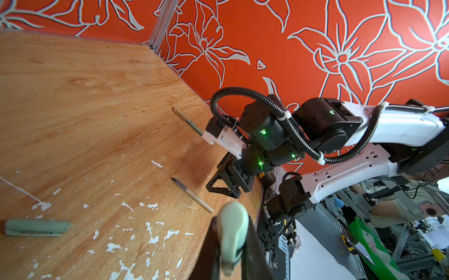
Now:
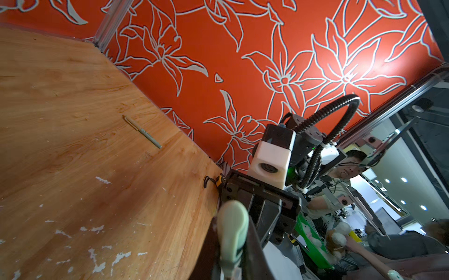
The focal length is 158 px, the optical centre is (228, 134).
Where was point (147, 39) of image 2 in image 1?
[192, 35]
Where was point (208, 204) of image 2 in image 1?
[251, 195]
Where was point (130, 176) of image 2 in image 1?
[178, 162]
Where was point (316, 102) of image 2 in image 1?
[389, 81]
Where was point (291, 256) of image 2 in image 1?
[347, 265]
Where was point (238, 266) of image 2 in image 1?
on the gripper
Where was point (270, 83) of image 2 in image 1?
[323, 64]
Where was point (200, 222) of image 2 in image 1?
hidden
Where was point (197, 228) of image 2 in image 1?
hidden
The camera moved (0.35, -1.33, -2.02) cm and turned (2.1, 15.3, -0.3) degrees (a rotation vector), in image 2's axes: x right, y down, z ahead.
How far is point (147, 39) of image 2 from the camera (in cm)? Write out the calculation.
Match in image 1: (192, 35)
Lens distortion: small, but non-square pixels can throw off triangulation
Depth ≈ 65.5 cm
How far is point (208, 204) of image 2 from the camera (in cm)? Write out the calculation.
Match in image 1: (251, 195)
Lens distortion: small, but non-square pixels can throw off triangulation
Depth ≈ 52.3 cm
